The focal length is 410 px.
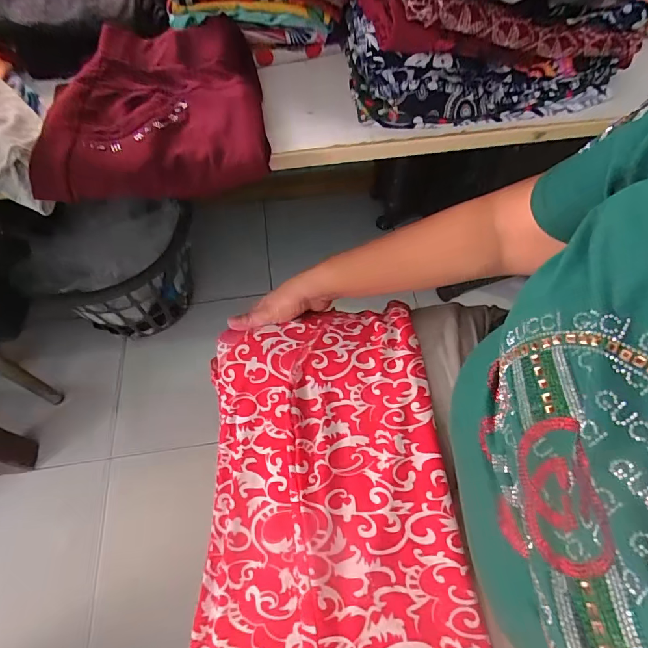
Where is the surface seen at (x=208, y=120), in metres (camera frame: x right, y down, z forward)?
(-0.123, -0.216, 0.427)

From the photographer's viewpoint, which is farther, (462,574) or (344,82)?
(344,82)

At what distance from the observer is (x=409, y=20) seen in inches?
13.42

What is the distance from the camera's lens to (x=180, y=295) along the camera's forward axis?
105.7cm

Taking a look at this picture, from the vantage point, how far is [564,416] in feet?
0.761

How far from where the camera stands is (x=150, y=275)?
86.7cm

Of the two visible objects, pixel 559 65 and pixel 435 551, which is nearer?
pixel 435 551

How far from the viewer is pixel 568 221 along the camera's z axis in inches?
12.21

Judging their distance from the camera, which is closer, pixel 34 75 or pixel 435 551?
pixel 435 551

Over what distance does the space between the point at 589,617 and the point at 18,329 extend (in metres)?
1.213

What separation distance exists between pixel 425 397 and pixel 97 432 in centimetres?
84.5

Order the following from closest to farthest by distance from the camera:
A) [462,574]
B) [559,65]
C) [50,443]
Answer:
[462,574] < [559,65] < [50,443]

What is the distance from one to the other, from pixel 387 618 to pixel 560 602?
0.185 m

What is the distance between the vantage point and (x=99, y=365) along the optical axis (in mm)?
1017

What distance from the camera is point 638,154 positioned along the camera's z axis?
0.826 feet

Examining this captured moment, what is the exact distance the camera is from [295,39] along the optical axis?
48.7 cm

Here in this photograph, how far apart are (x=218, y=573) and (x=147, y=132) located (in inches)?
18.04

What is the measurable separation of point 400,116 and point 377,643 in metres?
0.486

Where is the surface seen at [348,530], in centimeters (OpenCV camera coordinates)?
(2.3, 19.6, 39.2)

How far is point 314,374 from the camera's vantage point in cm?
45.8

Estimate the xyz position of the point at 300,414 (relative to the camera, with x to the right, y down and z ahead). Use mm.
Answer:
(-25, 97, 441)

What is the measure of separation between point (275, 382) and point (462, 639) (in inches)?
11.16

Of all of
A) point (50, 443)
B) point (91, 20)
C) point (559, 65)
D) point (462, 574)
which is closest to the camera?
point (462, 574)
